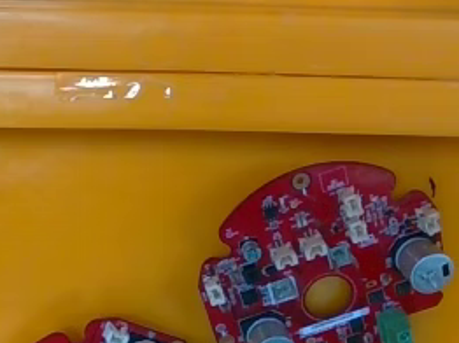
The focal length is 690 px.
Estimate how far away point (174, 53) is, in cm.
18.1
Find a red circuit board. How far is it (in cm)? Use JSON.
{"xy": [288, 235], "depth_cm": 24.9}
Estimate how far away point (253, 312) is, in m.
0.26
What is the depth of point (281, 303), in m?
0.26
